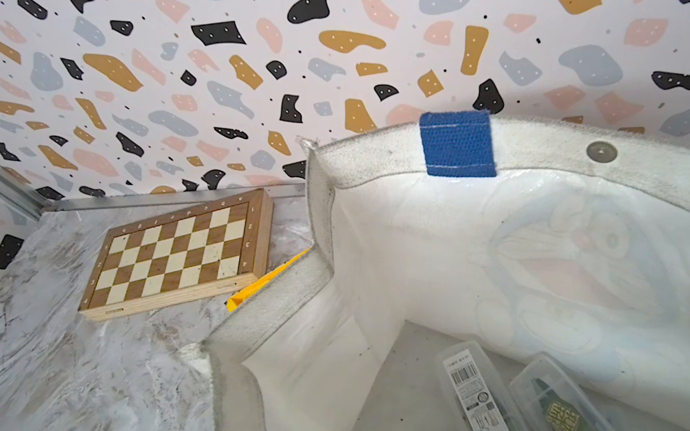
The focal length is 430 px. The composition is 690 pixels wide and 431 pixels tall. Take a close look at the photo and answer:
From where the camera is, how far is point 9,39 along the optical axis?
1.781 ft

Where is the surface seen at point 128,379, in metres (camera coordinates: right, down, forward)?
(-0.243, 0.176, 0.507)

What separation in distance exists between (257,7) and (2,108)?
436 millimetres

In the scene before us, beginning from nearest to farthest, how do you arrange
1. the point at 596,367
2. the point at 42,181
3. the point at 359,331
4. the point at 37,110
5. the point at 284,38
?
1. the point at 359,331
2. the point at 596,367
3. the point at 284,38
4. the point at 37,110
5. the point at 42,181

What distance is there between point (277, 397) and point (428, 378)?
0.193 metres

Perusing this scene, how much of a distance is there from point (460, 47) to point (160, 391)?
460 mm

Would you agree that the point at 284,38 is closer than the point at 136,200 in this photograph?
Yes

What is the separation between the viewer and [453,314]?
0.362m

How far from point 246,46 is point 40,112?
347 millimetres

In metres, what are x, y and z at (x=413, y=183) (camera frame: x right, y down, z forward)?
(0.042, -0.017, 0.253)

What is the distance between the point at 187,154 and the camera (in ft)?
2.084

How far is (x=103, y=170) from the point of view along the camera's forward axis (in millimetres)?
711

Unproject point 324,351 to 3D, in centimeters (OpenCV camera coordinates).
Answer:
(-1.1, 7.8, 26.0)

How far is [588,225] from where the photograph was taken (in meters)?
0.229

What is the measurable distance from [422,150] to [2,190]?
804 millimetres

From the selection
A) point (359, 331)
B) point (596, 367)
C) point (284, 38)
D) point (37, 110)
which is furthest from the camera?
point (37, 110)

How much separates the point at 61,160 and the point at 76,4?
0.302 metres

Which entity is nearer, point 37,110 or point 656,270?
point 656,270

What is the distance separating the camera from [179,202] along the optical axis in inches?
27.18

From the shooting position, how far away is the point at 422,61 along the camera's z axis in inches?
17.11

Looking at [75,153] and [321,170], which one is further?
[75,153]

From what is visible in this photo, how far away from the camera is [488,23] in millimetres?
387

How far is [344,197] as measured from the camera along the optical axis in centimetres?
26.1
